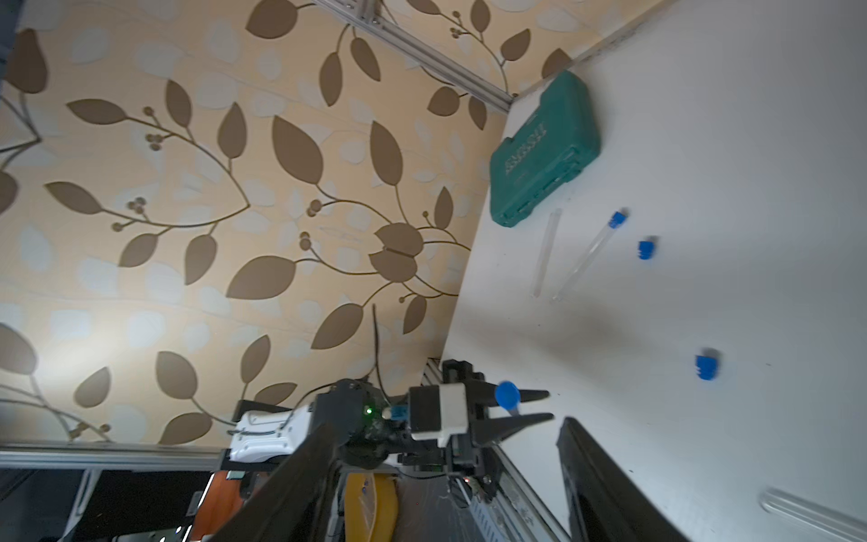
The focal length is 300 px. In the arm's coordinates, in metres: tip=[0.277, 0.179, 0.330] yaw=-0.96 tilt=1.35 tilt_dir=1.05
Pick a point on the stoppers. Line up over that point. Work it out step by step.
Stoppers: at (706, 366)
Going straight down, the gripper lands at: (847, 475)
Error right in the picture: about -0.049 m
Error up in the picture: about 0.085 m
Picture right, in the arm's axes = (cos(yaw), sin(yaw)) = (cos(-0.96), sin(-0.96)) = (0.574, -0.819)
Picture up, in the arm's axes = (-sin(yaw), cos(yaw)) = (0.819, 0.574)
Move = error right * picture right + error up * picture up = -0.049 * (0.574, -0.819) + 0.085 * (0.819, 0.574) = (0.041, 0.089) m
Target = tip + move = (0.277, 0.179) + (0.041, 0.089) = (0.318, 0.268) m
Distance to move = sqrt(0.041^2 + 0.089^2) = 0.098 m
Lined up already (within 0.02 m)? 0.098 >= 0.02, so no
